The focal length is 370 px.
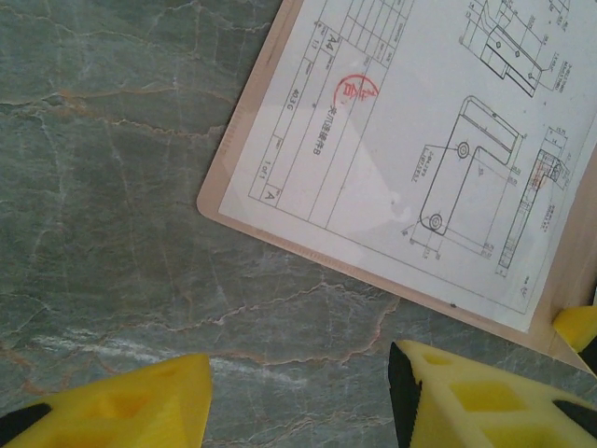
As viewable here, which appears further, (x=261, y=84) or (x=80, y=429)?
(x=261, y=84)

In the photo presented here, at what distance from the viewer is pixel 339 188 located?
16.6cm

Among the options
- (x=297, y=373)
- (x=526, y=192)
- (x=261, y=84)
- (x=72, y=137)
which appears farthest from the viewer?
(x=526, y=192)

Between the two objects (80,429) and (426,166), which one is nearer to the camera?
(80,429)

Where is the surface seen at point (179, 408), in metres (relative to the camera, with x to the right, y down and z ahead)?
(-0.022, 0.036, 0.071)

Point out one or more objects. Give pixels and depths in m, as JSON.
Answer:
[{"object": "printed file", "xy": [401, 140], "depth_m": 0.176}]

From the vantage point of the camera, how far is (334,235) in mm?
168

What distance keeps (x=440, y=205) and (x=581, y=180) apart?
4.68 inches

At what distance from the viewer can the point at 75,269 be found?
0.424 feet

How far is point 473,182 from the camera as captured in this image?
198 millimetres

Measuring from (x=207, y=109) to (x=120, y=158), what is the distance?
0.036 metres

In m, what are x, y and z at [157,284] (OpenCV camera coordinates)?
(-0.053, 0.023, 0.141)

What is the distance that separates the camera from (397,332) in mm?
192

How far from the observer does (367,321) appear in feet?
0.601

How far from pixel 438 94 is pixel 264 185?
101 millimetres

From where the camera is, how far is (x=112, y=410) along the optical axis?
0.067 m

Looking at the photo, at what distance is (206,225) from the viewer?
145mm
